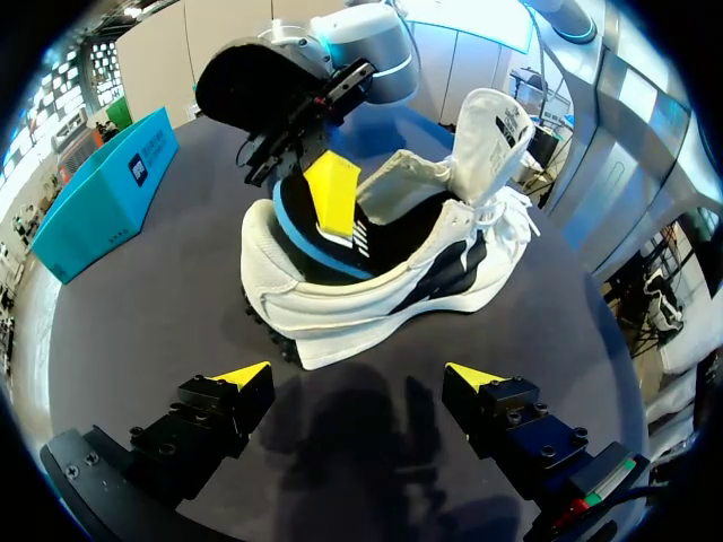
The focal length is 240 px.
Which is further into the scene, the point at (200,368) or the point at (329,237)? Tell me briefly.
the point at (200,368)
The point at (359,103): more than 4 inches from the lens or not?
Yep
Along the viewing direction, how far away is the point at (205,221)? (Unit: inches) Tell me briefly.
About 10.6 inches.
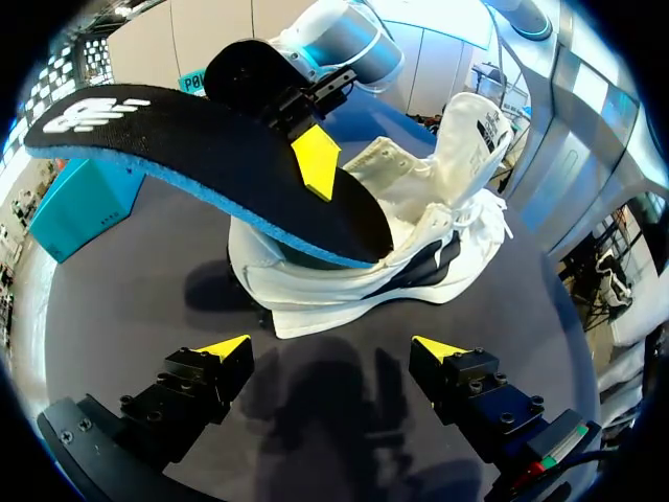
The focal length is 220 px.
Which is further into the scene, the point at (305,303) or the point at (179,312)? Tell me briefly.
the point at (179,312)
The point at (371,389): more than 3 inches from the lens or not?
Yep
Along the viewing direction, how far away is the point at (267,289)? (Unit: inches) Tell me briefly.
About 5.2 inches.
